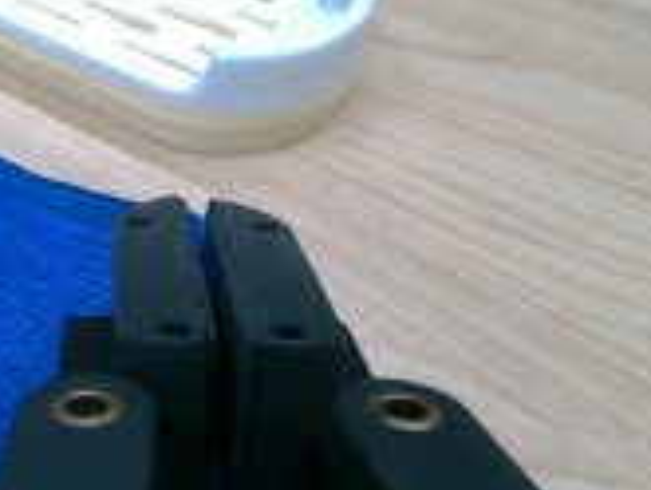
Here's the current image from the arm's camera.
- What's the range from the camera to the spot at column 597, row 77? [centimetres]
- Approximately 22.8 cm.
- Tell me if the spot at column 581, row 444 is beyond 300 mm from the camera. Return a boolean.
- false
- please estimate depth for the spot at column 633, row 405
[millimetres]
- 168 mm or so.
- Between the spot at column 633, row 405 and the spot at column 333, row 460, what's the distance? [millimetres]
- Estimated: 109 mm.
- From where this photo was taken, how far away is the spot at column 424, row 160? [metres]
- The depth is 0.200 m.
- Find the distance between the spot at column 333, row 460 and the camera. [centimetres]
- Estimated at 7.3 cm.
